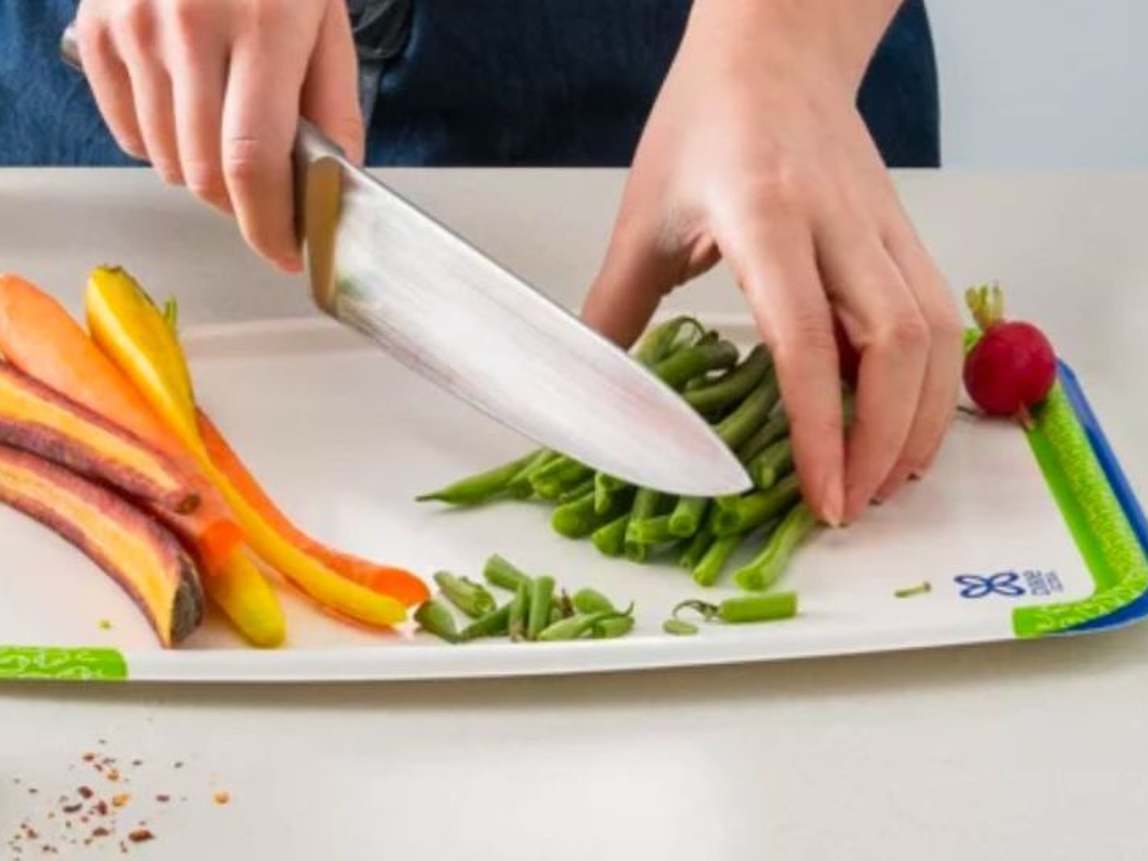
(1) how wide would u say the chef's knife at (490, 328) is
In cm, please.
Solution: About 4.8 cm
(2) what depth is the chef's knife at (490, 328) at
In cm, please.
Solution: About 157.6 cm
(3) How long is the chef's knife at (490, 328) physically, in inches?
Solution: About 11.6 in
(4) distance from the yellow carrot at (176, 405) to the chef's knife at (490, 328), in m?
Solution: About 0.131 m
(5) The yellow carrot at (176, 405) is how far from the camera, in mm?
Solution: About 1629 mm
